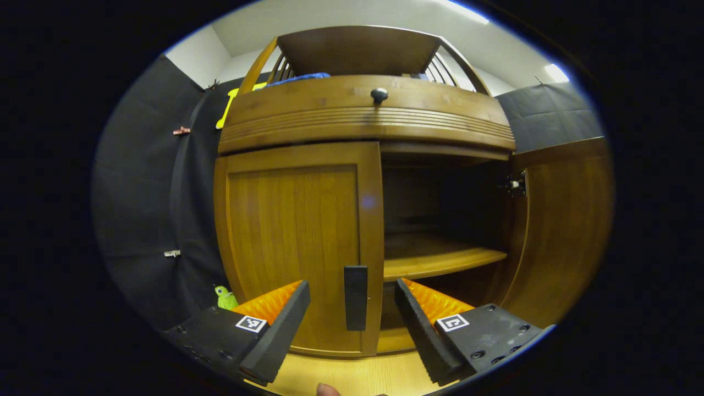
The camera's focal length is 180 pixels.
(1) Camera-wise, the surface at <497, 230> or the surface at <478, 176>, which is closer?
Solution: The surface at <497, 230> is nearer the lens.
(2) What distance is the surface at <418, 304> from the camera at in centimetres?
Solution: Looks like 9.3cm.
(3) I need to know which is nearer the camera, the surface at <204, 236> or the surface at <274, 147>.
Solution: The closer one is the surface at <274, 147>.
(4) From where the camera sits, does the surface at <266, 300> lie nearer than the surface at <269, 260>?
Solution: yes
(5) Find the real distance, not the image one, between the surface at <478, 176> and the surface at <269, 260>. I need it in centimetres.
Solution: Close to 47.8cm.
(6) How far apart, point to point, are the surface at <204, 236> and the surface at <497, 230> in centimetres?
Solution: Around 109.4cm, point to point.
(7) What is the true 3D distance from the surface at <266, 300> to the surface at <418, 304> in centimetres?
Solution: Estimated: 10.6cm.
